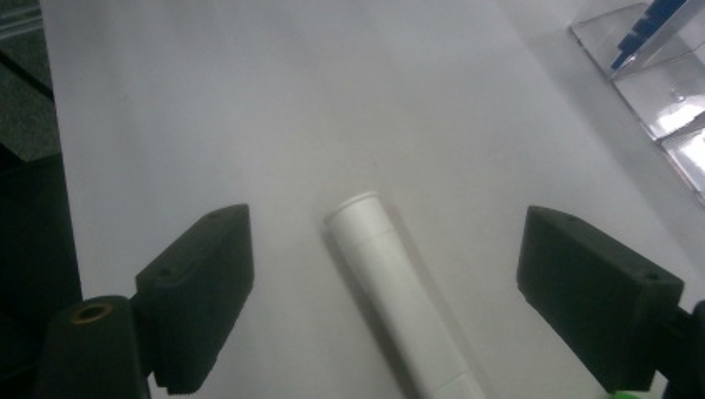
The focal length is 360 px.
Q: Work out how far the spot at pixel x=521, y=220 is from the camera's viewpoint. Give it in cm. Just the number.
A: 17.1
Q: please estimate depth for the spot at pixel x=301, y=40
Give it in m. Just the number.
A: 0.204
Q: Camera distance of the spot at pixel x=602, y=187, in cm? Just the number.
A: 17.7
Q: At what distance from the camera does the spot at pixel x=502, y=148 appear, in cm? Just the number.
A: 18.3
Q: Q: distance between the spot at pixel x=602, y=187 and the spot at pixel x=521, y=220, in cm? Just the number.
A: 4.7
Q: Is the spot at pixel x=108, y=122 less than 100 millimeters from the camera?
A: No.
